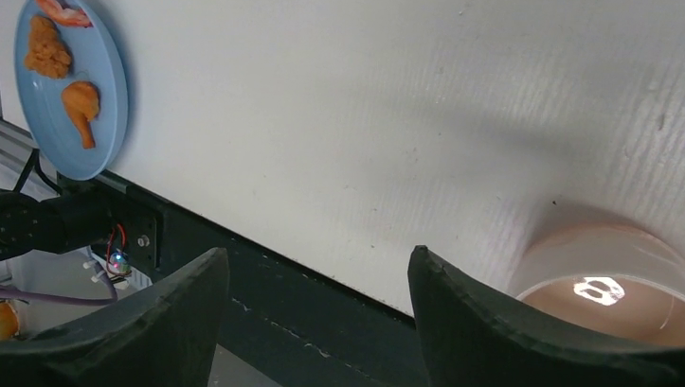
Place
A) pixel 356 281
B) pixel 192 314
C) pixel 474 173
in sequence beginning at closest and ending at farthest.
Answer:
pixel 192 314 < pixel 474 173 < pixel 356 281

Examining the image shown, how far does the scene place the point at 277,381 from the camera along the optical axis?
394mm

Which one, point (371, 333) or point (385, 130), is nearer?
point (385, 130)

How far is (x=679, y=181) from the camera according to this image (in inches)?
8.39

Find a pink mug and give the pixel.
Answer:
[617,287]

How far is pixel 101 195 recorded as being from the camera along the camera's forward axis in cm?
46.2

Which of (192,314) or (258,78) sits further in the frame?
(258,78)

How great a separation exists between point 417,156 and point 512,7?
101 millimetres

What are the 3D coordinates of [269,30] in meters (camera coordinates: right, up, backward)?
(-0.056, 0.124, -0.313)

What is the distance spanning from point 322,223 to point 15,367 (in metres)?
0.28

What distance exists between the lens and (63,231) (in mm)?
423

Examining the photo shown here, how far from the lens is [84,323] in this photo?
0.07m

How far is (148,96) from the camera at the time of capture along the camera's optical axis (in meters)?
0.40

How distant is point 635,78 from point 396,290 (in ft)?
0.63

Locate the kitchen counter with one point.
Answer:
(348, 88)

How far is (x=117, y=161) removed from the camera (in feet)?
1.47

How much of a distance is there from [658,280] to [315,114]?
0.743 feet

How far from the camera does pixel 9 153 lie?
0.59 metres

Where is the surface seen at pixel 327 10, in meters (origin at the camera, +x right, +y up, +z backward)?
(-0.011, 0.127, -0.286)
